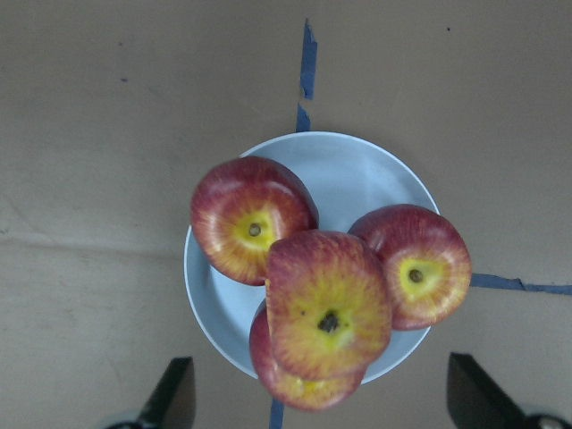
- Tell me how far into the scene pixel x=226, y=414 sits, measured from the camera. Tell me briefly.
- Close to 32.2 centimetres.
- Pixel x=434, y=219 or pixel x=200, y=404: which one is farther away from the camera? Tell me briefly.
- Looks like pixel x=200, y=404.
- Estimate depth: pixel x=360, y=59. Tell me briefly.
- Close to 28.8 centimetres.
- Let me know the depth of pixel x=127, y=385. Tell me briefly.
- 31.8 centimetres, roughly.
